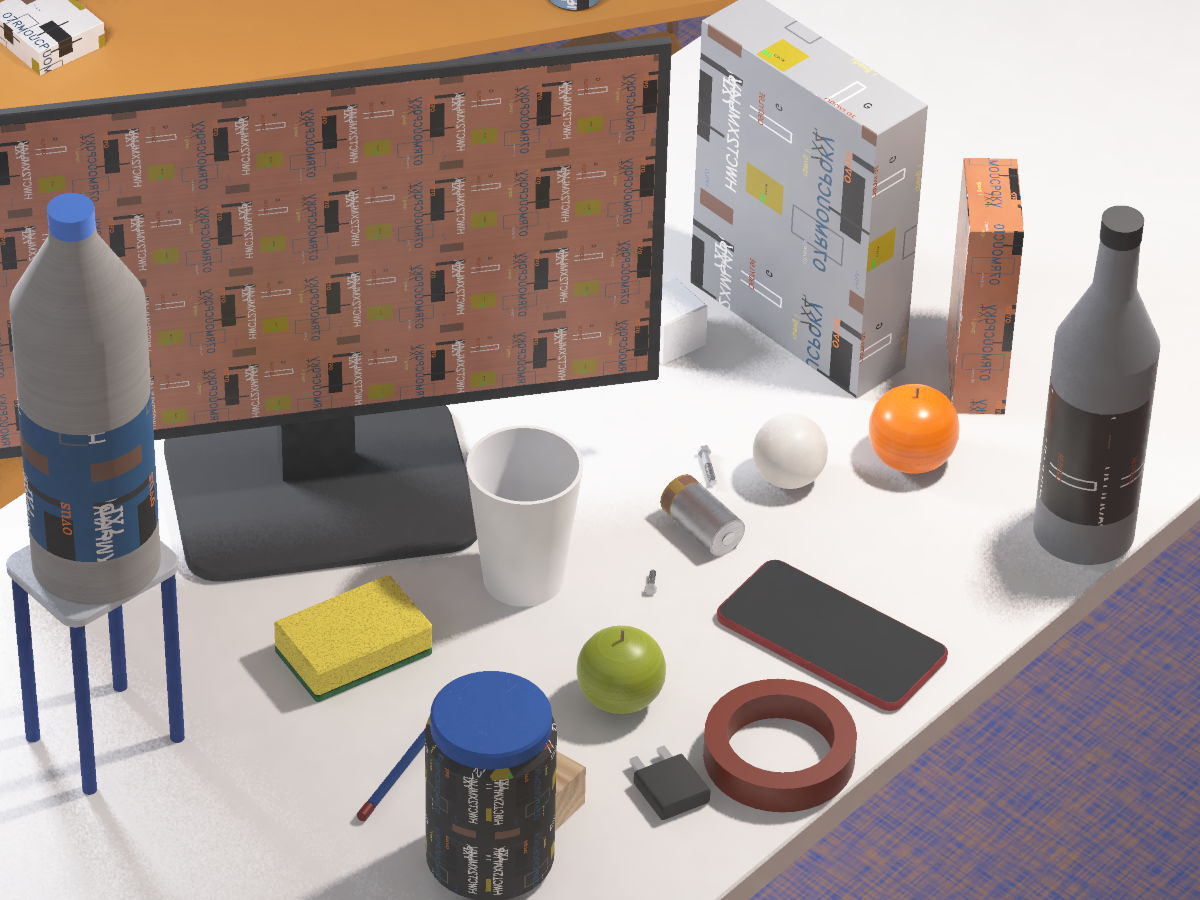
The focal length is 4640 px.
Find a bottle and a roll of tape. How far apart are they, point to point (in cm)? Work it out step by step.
Bottle: at (1099, 407), depth ≈ 333.1 cm
Roll of tape: at (771, 783), depth ≈ 323.3 cm
Offset across the image ≈ 35.5 cm
Depth offset = 333.1 − 323.3 = 9.8 cm
Distance = √(offset across the image² + depth offset²) = √(35.5² + 9.8²) = 36.8 cm
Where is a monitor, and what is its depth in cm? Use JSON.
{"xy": [358, 278], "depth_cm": 333.9}
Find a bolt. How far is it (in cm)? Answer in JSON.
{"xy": [708, 466], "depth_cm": 349.6}
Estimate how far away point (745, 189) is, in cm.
354.8
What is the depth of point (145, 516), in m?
3.110
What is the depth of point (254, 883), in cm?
318.6
